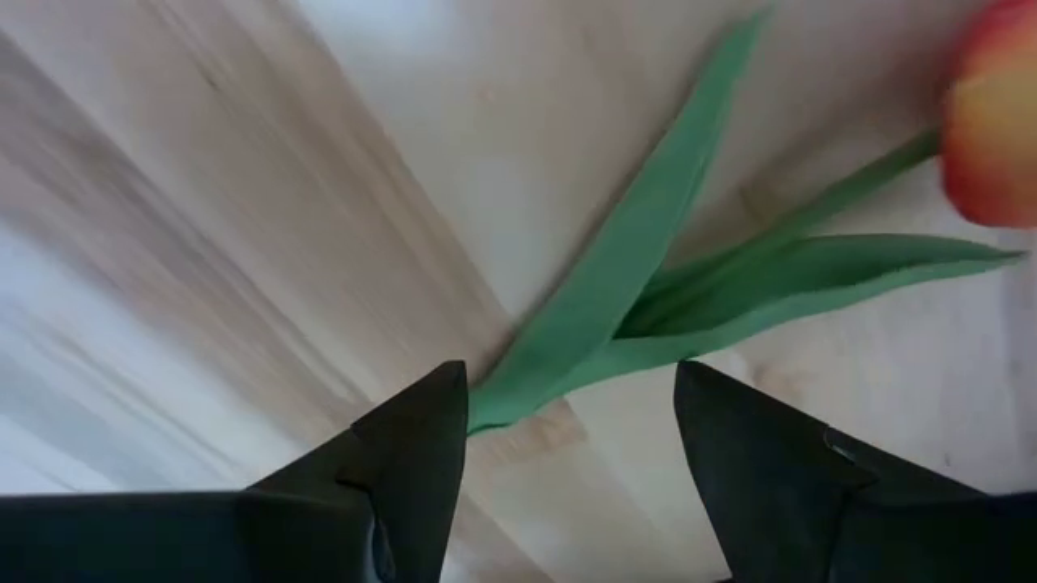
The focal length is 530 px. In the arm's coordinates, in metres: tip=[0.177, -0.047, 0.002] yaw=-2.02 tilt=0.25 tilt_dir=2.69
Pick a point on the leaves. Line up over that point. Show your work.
Leaves: at (574, 379)
Spot straight below the gripper: (569, 358)
Offset right in the image ≈ 0.001 m
Offset up in the image ≈ -0.007 m
Image right, in the arm's axes = (cos(yaw), sin(yaw)) = (cos(-2.02), sin(-2.02)) = (-0.434, -0.901)
Image up, in the arm's axes = (-sin(yaw), cos(yaw)) = (0.901, -0.434)
Move = offset right * image right + offset up * image up = 0.001 * (-0.434, -0.901) + (-0.007) * (0.901, -0.434) = (-0.007, 0.002) m
Target = tip + move = (0.177, -0.047) + (-0.007, 0.002) = (0.170, -0.045) m
Length of the move = sqrt((-0.007)^2 + 0.002^2) = 0.007 m
Already lined up (within 0.02 m)? 0.007 < 0.02, so yes
